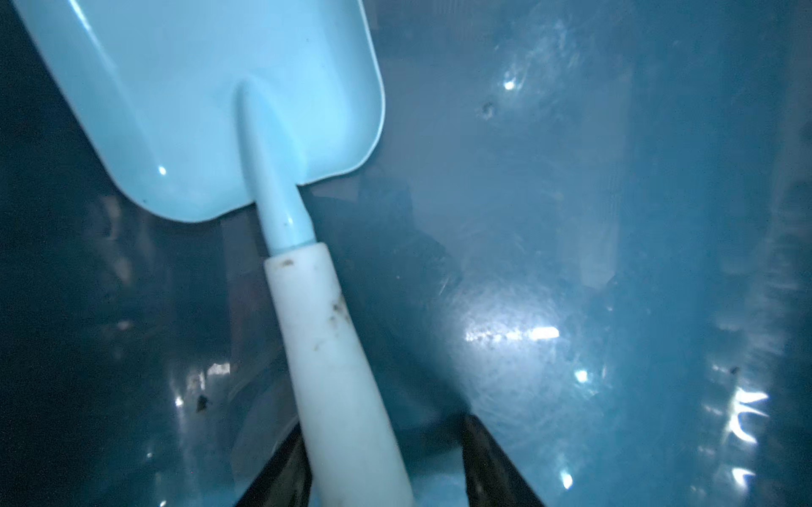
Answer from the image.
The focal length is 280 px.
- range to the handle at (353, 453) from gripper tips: 3 centimeters.
